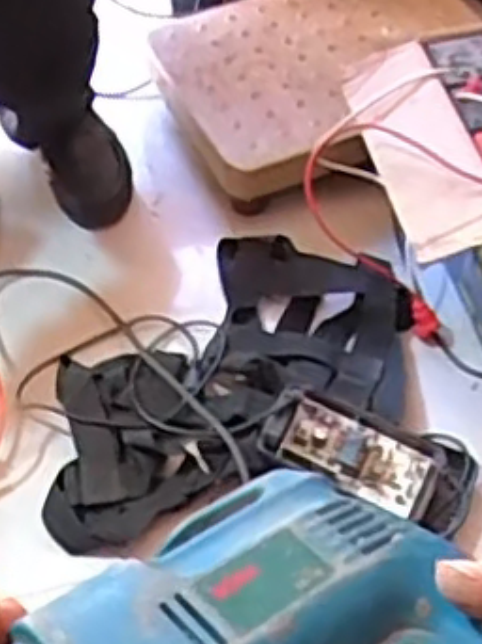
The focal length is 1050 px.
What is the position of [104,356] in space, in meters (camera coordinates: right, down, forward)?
(-0.140, 0.036, 1.085)

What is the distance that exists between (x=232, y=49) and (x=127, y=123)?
195 mm

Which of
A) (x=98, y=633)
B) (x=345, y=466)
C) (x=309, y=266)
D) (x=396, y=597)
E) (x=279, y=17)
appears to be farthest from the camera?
(x=279, y=17)

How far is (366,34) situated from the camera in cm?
130.5

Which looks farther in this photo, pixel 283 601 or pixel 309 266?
pixel 309 266

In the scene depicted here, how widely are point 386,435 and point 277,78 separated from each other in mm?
508

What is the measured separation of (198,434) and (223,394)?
0.068 meters

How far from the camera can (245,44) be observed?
1312 millimetres

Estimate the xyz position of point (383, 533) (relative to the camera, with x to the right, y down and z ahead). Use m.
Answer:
(0.052, 0.077, 0.379)

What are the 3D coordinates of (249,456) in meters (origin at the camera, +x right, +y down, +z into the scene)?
(0.008, 0.129, 1.003)

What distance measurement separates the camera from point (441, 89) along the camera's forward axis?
1076 millimetres

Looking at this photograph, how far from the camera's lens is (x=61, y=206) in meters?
1.238

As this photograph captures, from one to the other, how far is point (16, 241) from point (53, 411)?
0.268 m

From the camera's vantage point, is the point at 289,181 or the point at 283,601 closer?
the point at 283,601

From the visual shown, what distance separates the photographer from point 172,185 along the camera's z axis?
53.62 inches

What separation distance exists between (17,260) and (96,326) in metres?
0.140

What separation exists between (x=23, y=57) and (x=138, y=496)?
1.536 ft

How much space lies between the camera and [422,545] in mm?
379

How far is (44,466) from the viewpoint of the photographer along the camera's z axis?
1.018m

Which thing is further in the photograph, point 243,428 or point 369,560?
point 243,428

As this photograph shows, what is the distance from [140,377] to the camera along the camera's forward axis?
3.433 ft

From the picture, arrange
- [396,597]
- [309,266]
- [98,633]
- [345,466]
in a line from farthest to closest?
[309,266], [345,466], [396,597], [98,633]

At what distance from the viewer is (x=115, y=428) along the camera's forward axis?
101.7cm
